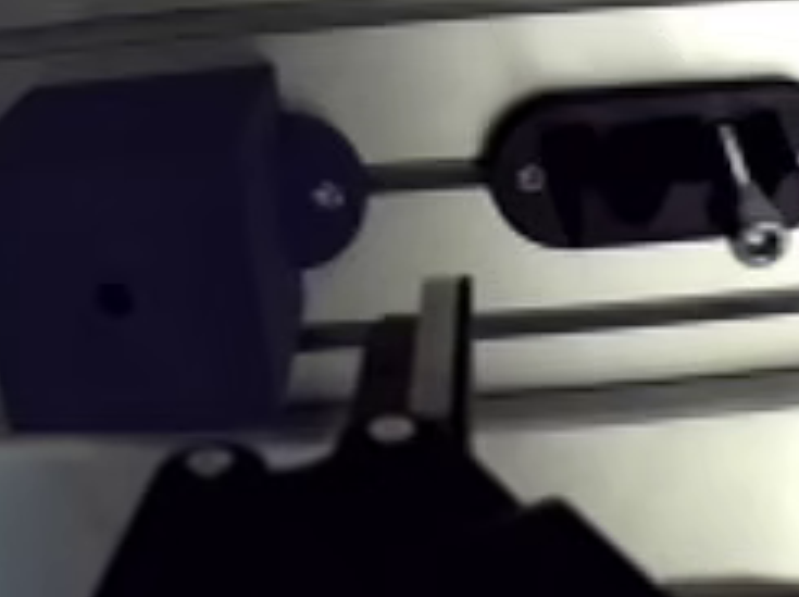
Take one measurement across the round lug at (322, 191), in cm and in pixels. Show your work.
Real span ≈ 4.2 cm
Edge pixels: (322, 119), (322, 265)
Span in the image = 265 - 119 = 146 px
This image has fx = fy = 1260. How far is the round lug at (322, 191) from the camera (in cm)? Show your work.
Distance = focal length × real span / span in the image = 1260 × 4.2 / 146 = 36.2 cm
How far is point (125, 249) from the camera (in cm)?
29.2
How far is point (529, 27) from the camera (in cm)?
34.7
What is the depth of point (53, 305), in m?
0.297
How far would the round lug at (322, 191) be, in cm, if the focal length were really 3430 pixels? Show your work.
Distance = focal length × real span / span in the image = 3430 × 4.2 / 146 = 98.7 cm
